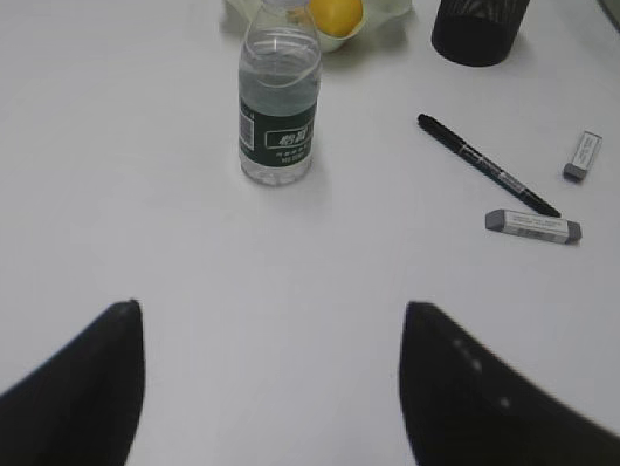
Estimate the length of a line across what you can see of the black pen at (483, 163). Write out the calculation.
True span ≈ 13.7 cm
Endpoints: (419, 117), (557, 217)
Span in the image = √((557 - 419)² + (217 - 117)²) = 170 px
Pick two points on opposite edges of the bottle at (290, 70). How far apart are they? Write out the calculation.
True span ≈ 5.5 cm
Endpoints: (239, 70), (319, 70)
Span in the image = 319 - 239 = 80 px
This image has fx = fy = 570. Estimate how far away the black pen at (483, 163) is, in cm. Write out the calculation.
Depth = focal length × true span / span in the image = 570 × 13.7 / 170 = 45.9 cm
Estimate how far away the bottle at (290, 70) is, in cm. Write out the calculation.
Depth = focal length × true span / span in the image = 570 × 5.5 / 80 = 39.2 cm
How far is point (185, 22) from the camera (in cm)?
60.8
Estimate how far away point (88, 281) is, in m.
0.402
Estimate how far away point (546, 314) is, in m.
0.392
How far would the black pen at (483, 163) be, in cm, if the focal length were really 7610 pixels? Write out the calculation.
Depth = focal length × true span / span in the image = 7610 × 13.7 / 170 = 613.3 cm
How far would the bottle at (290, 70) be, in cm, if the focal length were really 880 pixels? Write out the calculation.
Depth = focal length × true span / span in the image = 880 × 5.5 / 80 = 60.5 cm
